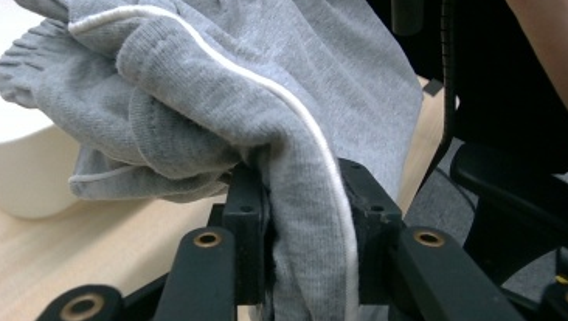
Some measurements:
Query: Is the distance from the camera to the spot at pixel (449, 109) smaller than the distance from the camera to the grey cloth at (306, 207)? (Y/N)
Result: N
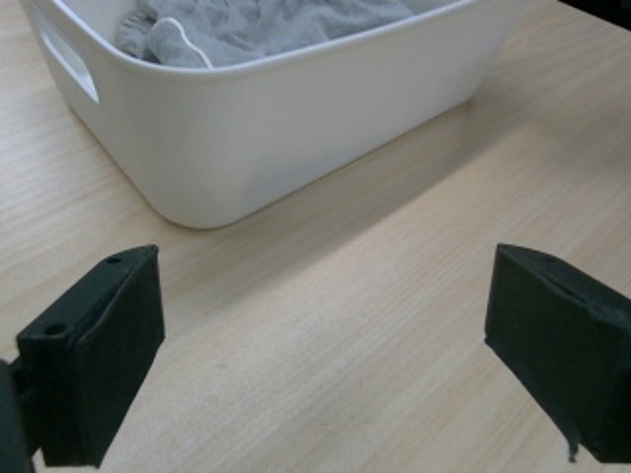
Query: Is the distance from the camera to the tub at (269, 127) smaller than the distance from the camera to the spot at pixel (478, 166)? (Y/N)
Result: Y
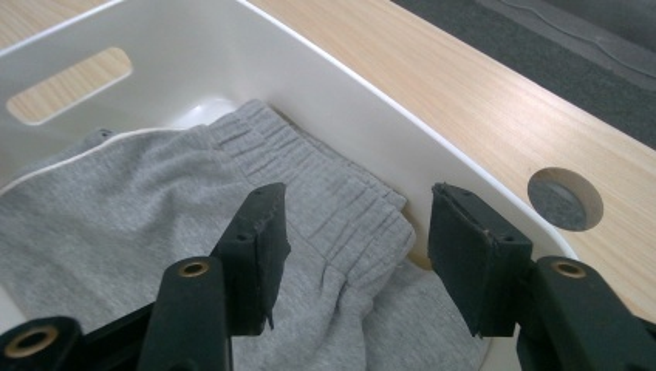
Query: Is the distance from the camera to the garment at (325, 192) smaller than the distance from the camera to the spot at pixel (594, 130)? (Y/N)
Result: Y
